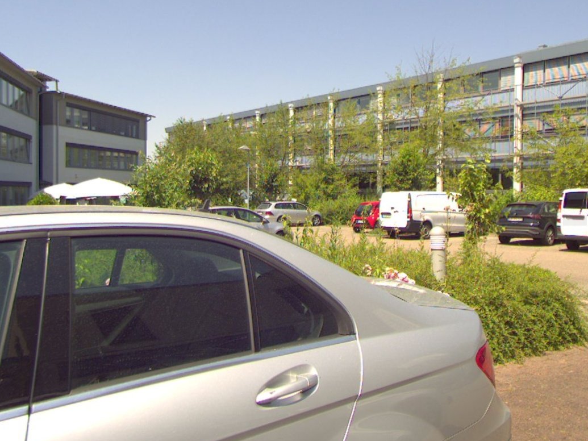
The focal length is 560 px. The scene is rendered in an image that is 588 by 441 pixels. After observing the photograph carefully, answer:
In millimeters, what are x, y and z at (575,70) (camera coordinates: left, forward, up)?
(-19464, 40182, 10088)

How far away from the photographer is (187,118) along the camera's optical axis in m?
48.3

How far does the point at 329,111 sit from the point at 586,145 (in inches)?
1099

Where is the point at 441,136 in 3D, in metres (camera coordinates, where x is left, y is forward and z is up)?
(-9.76, 38.09, 5.45)

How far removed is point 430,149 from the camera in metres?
34.9

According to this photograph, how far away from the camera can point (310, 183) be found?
42765mm

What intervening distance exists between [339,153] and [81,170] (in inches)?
872

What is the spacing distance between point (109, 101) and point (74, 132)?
5.32m

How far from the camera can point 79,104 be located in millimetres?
46456

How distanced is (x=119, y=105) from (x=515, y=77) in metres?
34.9

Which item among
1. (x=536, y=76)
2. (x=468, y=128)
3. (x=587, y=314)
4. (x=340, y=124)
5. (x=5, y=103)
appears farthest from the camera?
(x=340, y=124)

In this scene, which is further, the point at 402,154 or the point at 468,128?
the point at 468,128

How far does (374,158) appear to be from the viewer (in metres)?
43.8

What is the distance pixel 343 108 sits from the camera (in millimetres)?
44375

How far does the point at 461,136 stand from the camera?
35634 millimetres

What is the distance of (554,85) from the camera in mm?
35314

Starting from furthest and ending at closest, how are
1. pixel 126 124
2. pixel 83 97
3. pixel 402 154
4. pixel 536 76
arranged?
1. pixel 126 124
2. pixel 83 97
3. pixel 536 76
4. pixel 402 154

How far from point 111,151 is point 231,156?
11.9m

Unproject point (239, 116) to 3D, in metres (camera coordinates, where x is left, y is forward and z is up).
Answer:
(5.59, 55.40, 10.10)

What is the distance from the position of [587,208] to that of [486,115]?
1792 centimetres

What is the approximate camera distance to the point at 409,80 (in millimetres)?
35748

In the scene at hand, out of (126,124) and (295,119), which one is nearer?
(295,119)

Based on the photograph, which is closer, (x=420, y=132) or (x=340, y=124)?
(x=420, y=132)
